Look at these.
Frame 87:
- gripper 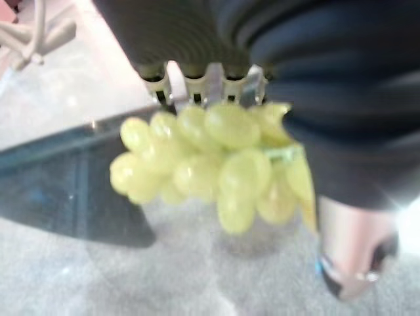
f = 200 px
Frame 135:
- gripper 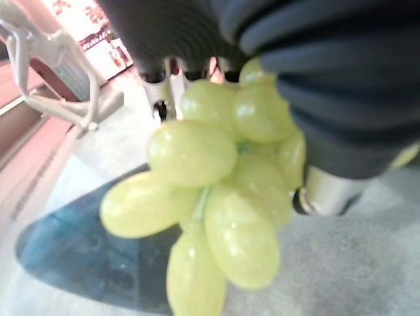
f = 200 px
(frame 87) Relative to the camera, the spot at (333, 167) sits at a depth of 5.4 cm.
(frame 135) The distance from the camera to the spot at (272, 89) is 7.4 cm.
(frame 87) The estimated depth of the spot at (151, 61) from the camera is 8.7 cm.
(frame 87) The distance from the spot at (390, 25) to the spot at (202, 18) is 5.0 cm.
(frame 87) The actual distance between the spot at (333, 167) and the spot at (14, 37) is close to 45.3 cm.
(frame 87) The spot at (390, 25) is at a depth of 4.1 cm.
